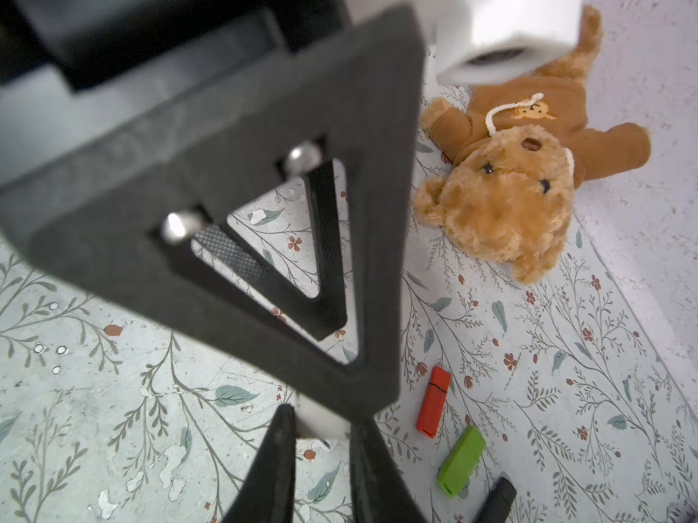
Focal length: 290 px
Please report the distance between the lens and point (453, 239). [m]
0.312 m, roughly.
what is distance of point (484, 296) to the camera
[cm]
I'd estimate 33.9 cm.
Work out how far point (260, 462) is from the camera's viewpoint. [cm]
The depth is 6.9 cm.
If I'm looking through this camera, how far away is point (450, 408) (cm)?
Point (450, 408) sits about 28.6 cm away.
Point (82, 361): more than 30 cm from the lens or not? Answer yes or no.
no
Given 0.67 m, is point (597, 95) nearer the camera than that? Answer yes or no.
yes
